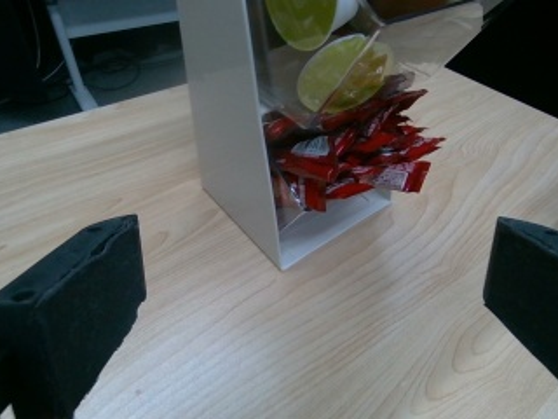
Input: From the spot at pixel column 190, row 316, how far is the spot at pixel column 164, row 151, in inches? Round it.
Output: Approximately 8 inches.
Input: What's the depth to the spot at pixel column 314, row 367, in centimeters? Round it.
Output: Approximately 25 centimeters.
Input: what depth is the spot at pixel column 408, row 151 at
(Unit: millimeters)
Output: Approximately 275 millimeters.
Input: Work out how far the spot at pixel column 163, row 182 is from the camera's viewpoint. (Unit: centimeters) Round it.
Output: Approximately 38 centimeters.
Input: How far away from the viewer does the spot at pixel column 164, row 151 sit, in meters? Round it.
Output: Approximately 0.41 meters.
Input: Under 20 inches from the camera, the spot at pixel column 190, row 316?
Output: Yes.
